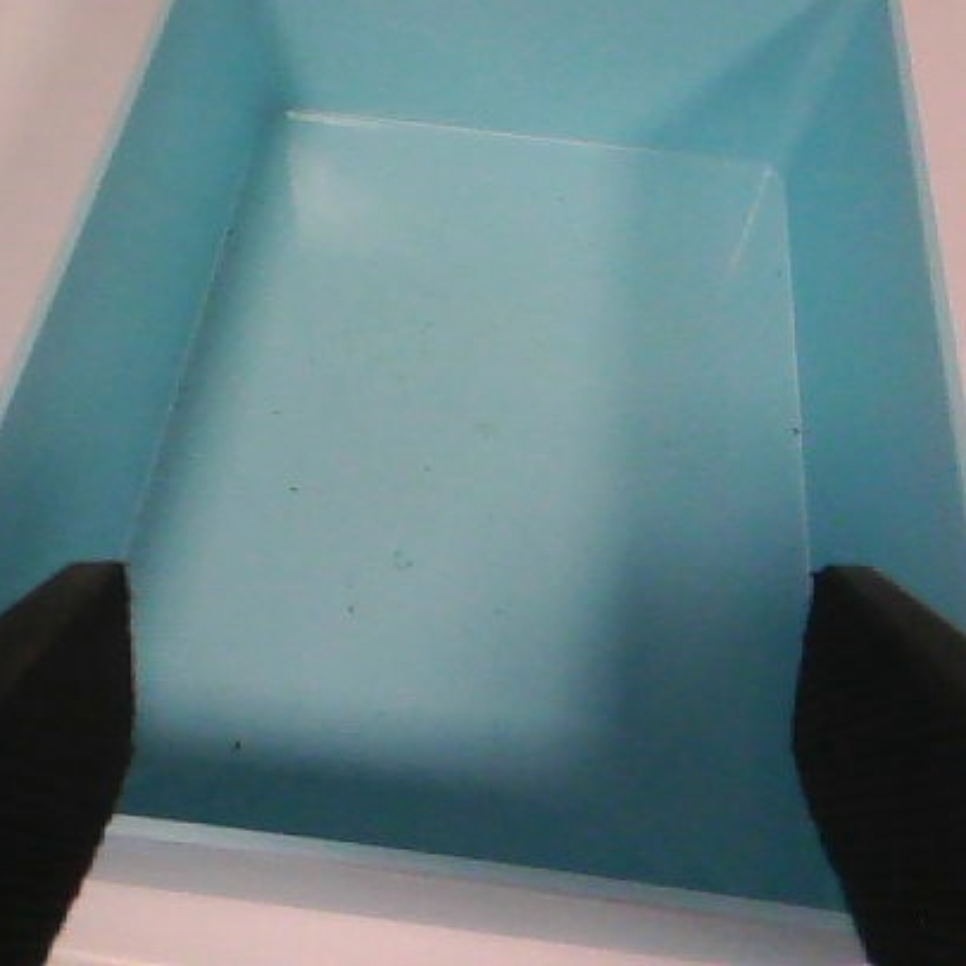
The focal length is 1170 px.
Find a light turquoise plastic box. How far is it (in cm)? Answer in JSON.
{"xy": [491, 334], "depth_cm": 42.2}
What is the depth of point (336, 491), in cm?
38.1
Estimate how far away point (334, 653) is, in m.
0.350
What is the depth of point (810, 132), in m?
0.446
